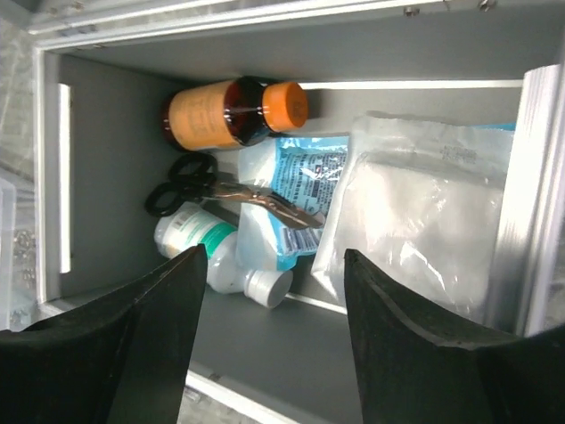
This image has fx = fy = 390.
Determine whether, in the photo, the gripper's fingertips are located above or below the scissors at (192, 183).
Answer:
below
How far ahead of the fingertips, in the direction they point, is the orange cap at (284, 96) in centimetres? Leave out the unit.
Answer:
11.4
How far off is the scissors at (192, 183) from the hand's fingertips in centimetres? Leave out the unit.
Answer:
15.8
